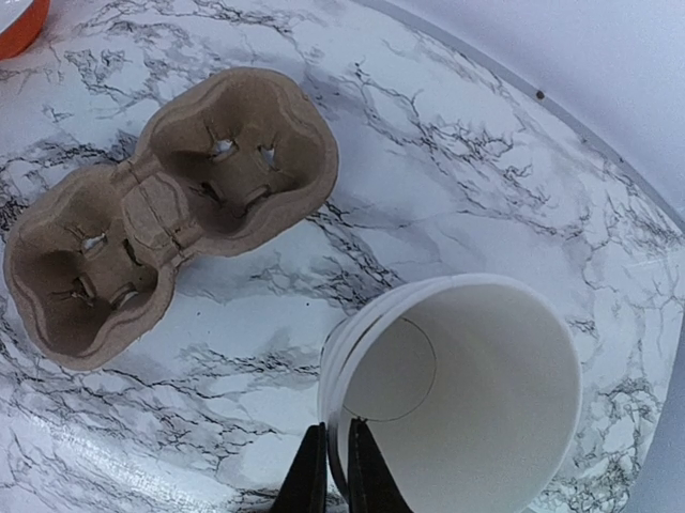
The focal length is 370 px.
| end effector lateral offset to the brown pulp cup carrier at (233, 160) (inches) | 2.6 to the left |
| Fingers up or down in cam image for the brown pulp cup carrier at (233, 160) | up |
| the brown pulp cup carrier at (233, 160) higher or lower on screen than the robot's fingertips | higher |
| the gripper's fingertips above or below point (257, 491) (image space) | above |
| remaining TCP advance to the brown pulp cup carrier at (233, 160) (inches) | 7.0 |
